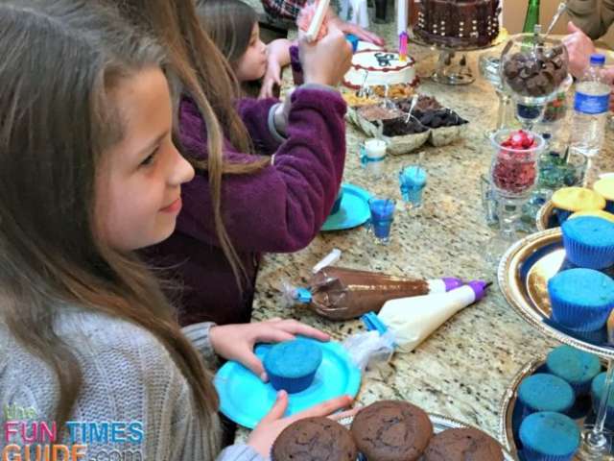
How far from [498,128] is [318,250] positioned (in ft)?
2.34

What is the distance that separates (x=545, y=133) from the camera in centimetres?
162

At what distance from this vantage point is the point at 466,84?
2.07 meters

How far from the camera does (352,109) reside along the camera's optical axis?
68.9 inches

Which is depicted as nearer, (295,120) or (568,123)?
(295,120)

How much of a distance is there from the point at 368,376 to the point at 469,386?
144 mm

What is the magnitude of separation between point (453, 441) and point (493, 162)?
65cm

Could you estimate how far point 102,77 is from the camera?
70 cm

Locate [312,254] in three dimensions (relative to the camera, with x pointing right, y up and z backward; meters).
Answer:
(0.01, -0.05, -1.30)

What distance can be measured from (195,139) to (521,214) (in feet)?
2.14

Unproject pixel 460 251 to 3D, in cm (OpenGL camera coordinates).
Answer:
(29, -4, -129)

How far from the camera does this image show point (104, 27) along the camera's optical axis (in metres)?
0.75

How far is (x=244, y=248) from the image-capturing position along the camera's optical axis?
115 cm

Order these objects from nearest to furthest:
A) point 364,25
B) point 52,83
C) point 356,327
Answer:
point 52,83
point 356,327
point 364,25

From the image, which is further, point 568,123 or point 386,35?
point 386,35

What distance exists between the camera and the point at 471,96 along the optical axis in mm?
1984

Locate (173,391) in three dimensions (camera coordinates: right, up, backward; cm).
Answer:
(-14, -17, -74)

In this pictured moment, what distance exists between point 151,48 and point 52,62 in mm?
133

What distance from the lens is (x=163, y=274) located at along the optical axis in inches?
46.0

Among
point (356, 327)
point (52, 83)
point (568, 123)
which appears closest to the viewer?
point (52, 83)

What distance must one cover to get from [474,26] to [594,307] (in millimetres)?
1416

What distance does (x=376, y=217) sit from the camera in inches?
51.4

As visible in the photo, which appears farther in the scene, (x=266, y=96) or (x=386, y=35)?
(x=386, y=35)
